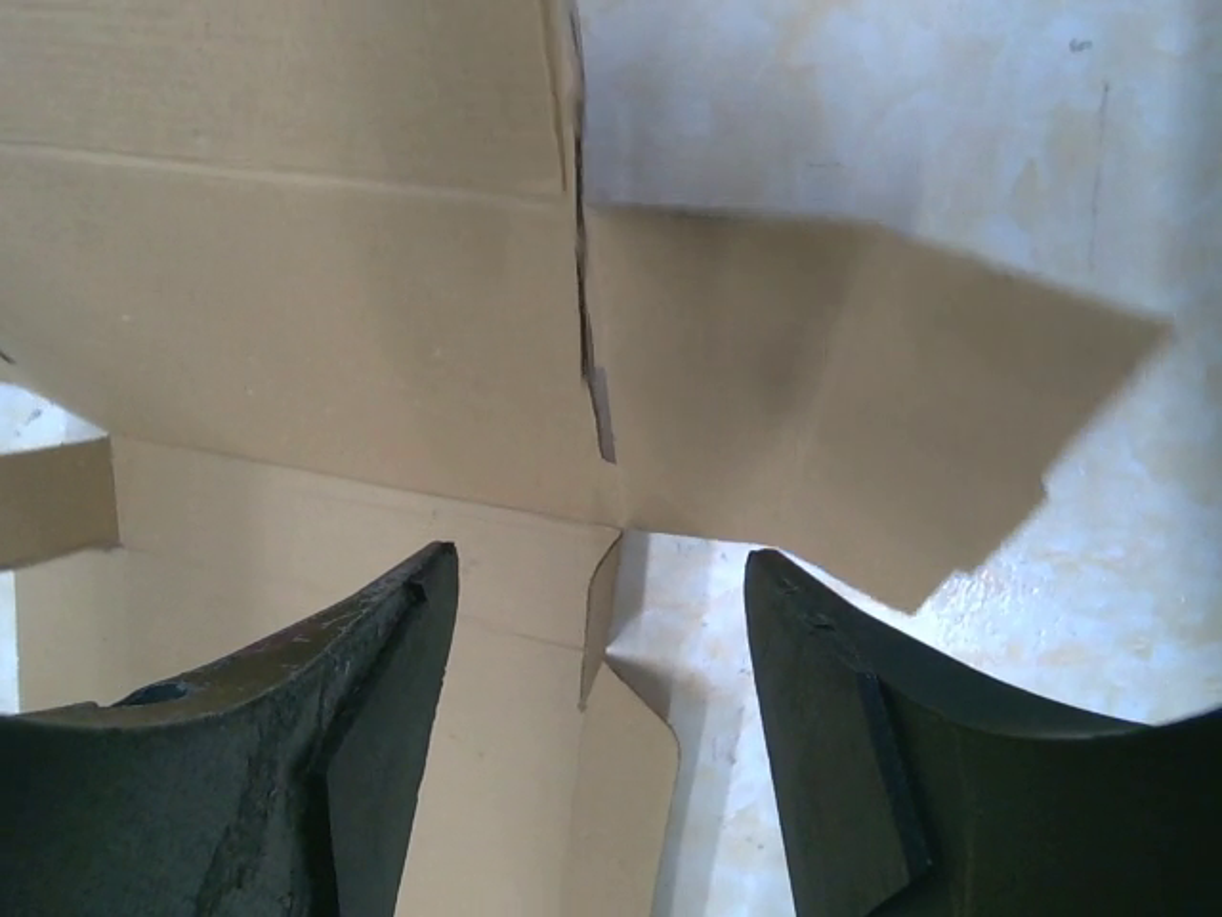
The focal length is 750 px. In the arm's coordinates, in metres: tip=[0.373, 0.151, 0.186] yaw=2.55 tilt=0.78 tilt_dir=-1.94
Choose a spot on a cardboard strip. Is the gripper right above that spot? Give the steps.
Cardboard strip: pixel (58, 491)
Where the gripper would land: (683, 466)
Gap right in the image ≈ -0.298 m
Gap up in the image ≈ -0.019 m
Image right, in the arm's axes = (cos(yaw), sin(yaw)) = (cos(2.55), sin(2.55)) = (-0.830, 0.558)
Image up, in the arm's axes = (-sin(yaw), cos(yaw)) = (-0.558, -0.830)
Move = gap right · image right + gap up · image up = -0.298 · (-0.830, 0.558) + (-0.019) · (-0.558, -0.830) = (0.258, -0.151) m
Target = tip + move = (0.373, 0.151) + (0.258, -0.151) = (0.631, 0.000) m
Length of the move = √(0.258² + (-0.151)²) = 0.299 m
Lined up (within 0.02 m)? 0.299 ≥ 0.02, so no
